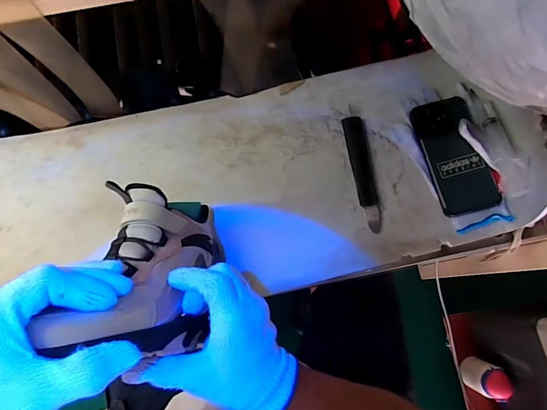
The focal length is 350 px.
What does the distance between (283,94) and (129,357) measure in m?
0.401

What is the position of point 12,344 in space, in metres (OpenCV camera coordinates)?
(-0.169, 0.091, 0.249)

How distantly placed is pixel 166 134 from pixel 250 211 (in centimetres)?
17.0

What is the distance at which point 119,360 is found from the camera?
0.269 meters

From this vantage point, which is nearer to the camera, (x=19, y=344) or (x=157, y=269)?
(x=19, y=344)

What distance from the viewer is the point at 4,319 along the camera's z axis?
25.1 cm

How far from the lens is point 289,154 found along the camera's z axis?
512 millimetres

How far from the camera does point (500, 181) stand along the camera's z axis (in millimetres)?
449

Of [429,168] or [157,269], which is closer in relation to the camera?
[157,269]

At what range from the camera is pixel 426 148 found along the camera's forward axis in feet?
1.585

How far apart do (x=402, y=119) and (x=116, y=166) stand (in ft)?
1.377

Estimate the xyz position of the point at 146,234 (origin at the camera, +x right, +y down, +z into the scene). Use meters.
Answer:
(-0.128, 0.030, 0.374)

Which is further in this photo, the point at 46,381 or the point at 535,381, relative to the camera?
the point at 535,381

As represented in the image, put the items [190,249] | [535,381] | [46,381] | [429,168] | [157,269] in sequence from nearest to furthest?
[46,381] < [157,269] < [190,249] < [429,168] < [535,381]

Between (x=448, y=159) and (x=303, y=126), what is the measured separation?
0.695 feet

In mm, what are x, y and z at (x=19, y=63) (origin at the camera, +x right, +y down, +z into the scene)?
(-288, -162, 435)

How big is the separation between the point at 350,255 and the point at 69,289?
1.038 ft

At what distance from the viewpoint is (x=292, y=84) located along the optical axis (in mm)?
535

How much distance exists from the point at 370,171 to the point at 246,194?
0.591ft

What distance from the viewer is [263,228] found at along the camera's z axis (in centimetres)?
49.8

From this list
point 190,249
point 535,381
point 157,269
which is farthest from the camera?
point 535,381

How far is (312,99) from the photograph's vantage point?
53.0 cm

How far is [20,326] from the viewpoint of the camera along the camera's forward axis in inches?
10.11
